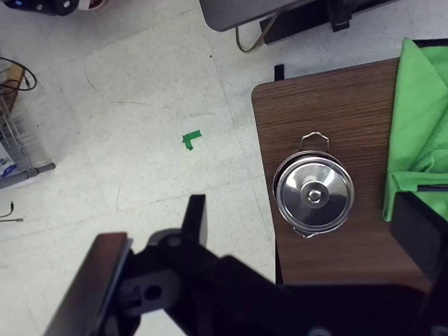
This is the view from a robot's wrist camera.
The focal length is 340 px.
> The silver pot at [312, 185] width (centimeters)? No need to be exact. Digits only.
10
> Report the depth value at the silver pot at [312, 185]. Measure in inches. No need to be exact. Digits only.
18
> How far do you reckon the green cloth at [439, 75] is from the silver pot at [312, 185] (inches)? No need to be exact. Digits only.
8
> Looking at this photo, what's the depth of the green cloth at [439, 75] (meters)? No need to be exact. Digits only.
0.41
